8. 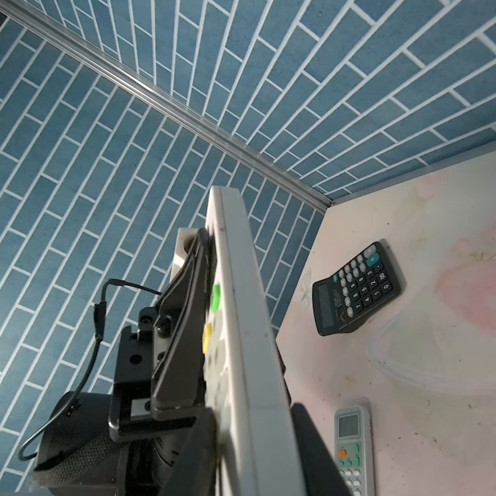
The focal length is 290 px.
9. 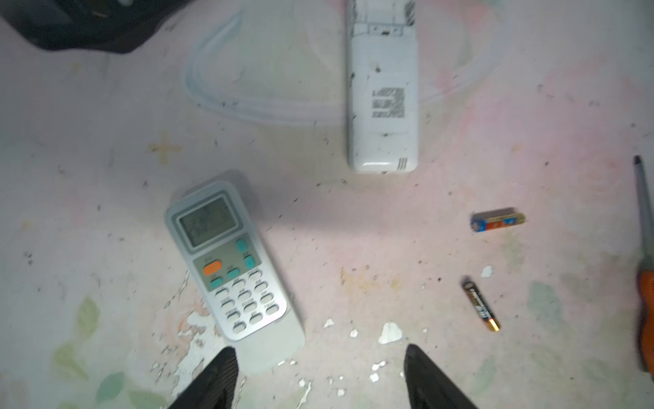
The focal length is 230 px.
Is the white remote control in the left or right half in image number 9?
left

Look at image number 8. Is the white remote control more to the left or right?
right

